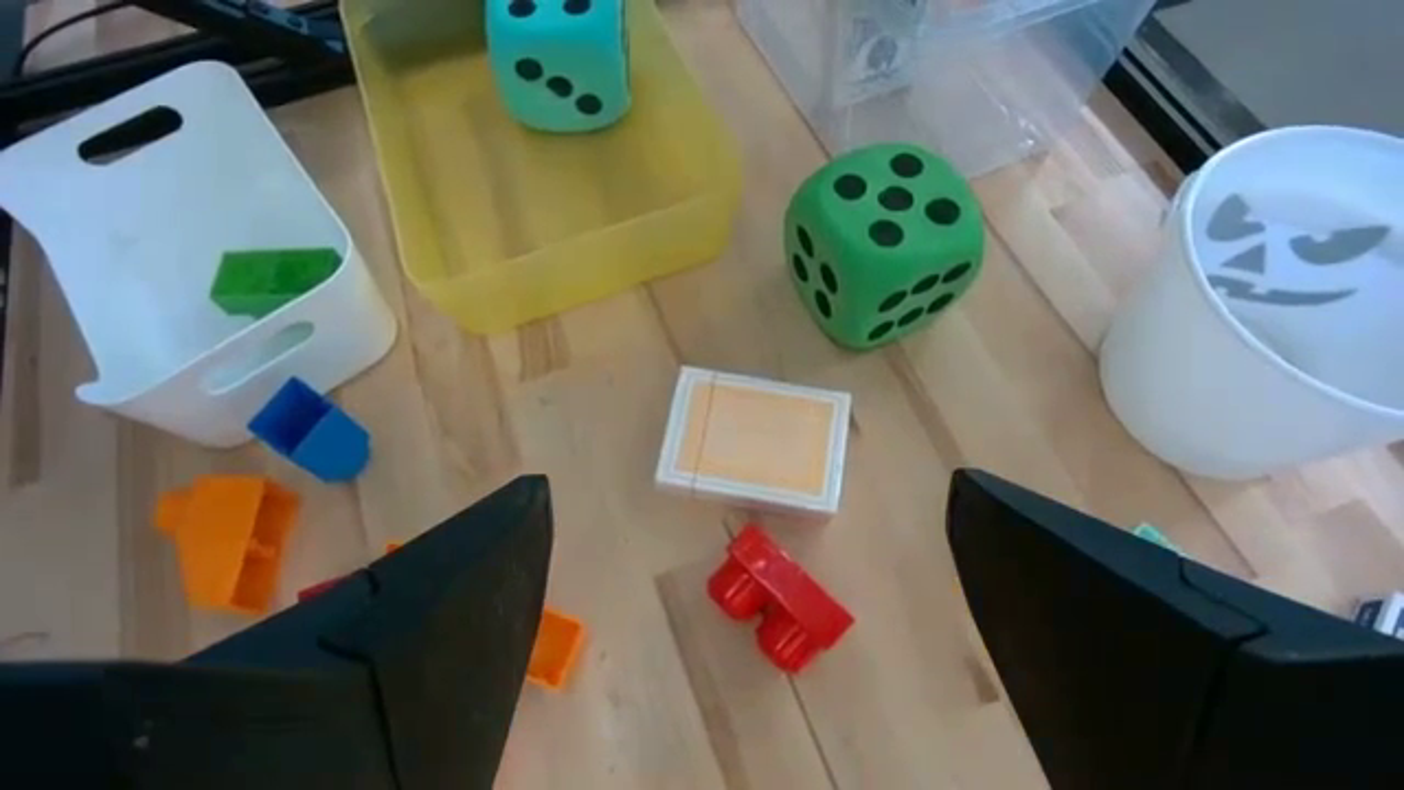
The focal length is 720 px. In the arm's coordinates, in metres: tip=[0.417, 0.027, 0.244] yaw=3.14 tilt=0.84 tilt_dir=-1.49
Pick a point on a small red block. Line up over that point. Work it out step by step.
Small red block: at (782, 597)
Going straight down, the gripper lands at: (771, 680)
Gap right in the picture ≈ 0.006 m
Gap up in the picture ≈ 0.031 m
Picture right, in the arm's axes = (cos(yaw), sin(yaw)) = (cos(3.14), sin(3.14)) = (-1.000, 0.002)
Picture up, in the arm's axes = (-sin(yaw), cos(yaw)) = (-0.002, -1.000)
Move = gap right × picture right + gap up × picture up = 0.006 × (-1.000, 0.002) + 0.031 × (-0.002, -1.000) = (-0.006, -0.031) m
New position = tip + move = (0.417, 0.027) + (-0.006, -0.031) = (0.411, -0.004) m
Length of the move = √((-0.006)² + (-0.031)²) = 0.032 m
Lined up before moving (within 0.02 m)? 0.032 ≥ 0.02, so no
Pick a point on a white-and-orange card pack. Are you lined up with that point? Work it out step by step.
White-and-orange card pack: at (755, 439)
Going straight down, the gripper lands at: (771, 680)
Gap right in the picture ≈ -0.003 m
Gap up in the picture ≈ 0.112 m
Picture right, in the arm's axes = (cos(yaw), sin(yaw)) = (cos(3.14), sin(3.14)) = (-1.000, 0.002)
Picture up, in the arm's axes = (-sin(yaw), cos(yaw)) = (-0.002, -1.000)
Move = gap right × picture right + gap up × picture up = -0.003 × (-1.000, 0.002) + 0.112 × (-0.002, -1.000) = (0.003, -0.112) m
New position = tip + move = (0.417, 0.027) + (0.003, -0.112) = (0.420, -0.085) m
Length of the move = √(0.003² + (-0.112)²) = 0.112 m
Lined up (within 0.02 m)? 0.112 ≥ 0.02, so no
